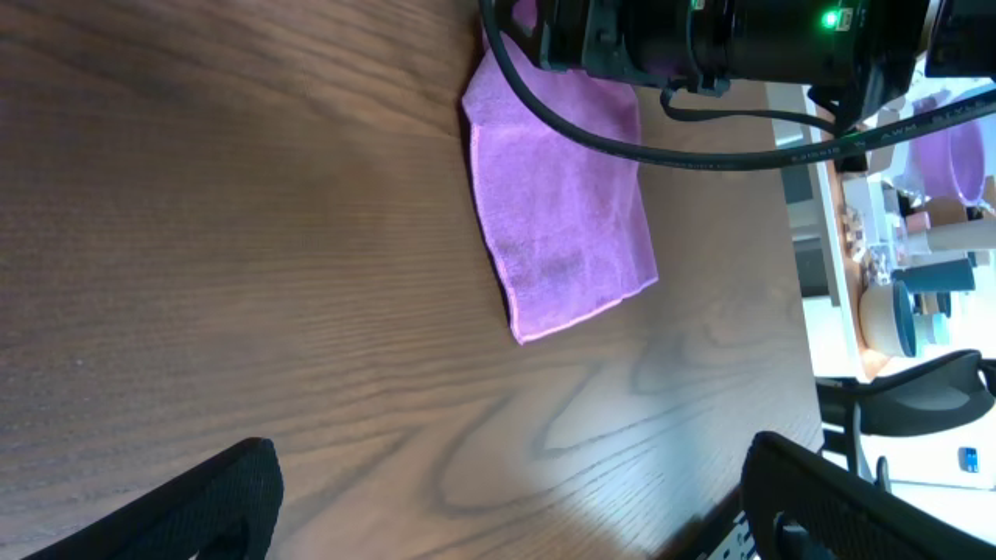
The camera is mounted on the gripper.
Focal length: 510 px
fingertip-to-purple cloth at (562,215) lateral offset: 51 millimetres to the right
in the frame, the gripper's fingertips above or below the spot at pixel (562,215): below
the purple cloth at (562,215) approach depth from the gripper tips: 333 millimetres
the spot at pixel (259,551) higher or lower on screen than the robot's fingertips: lower
